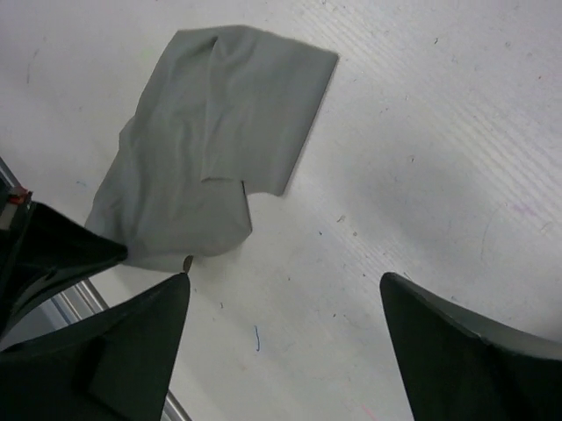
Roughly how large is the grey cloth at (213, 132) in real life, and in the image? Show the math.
True span ≈ 23.9 cm
Edges: (157, 269), (256, 30)
Span in pixels = √((256 − 157)² + (269 − 30)²) = 259 px
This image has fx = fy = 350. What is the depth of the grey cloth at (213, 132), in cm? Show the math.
Distance from the camera = focal length × true span / span in pixels = 350 × 23.9 / 259 = 32.3 cm
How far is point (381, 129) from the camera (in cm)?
24.1
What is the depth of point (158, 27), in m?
0.31
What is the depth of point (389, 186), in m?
0.24
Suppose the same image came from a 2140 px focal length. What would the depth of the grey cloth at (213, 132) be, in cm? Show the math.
Distance from the camera = focal length × true span / span in pixels = 2140 × 23.9 / 259 = 197.5 cm
